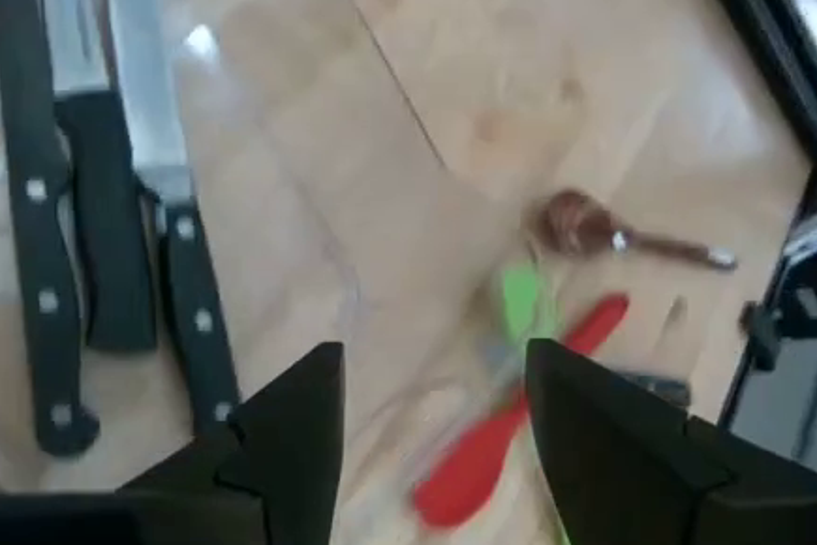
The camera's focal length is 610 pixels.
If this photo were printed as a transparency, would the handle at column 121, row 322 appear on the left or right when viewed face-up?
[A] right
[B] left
B
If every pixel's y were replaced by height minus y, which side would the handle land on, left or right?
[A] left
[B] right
A
